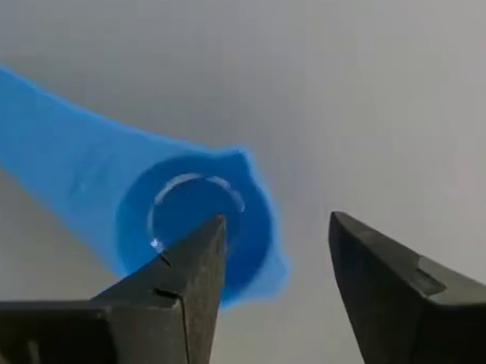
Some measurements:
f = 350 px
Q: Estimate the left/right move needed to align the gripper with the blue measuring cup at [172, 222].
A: Just about 46 mm to the left.
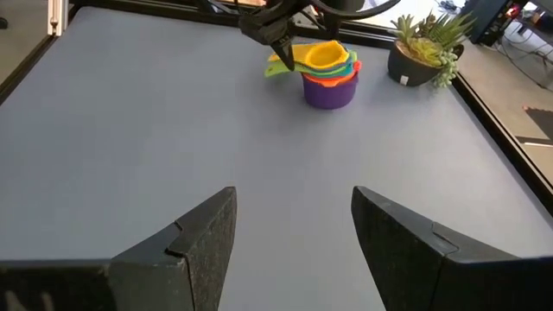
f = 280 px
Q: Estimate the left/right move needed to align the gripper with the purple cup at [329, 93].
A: Just about 66 mm to the right.
